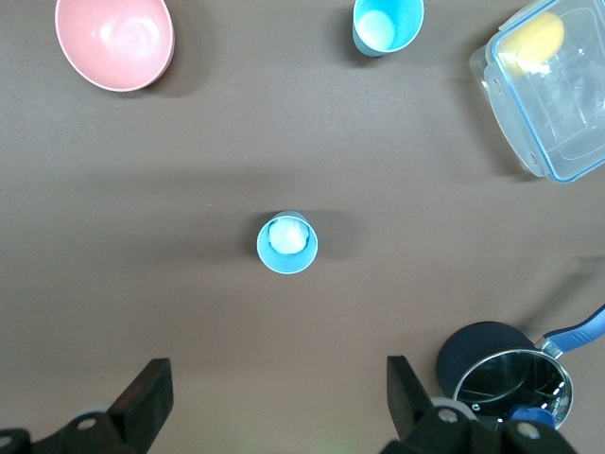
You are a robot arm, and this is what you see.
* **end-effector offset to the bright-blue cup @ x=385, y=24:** 11.6 cm to the right / 28.2 cm up / 33.0 cm forward
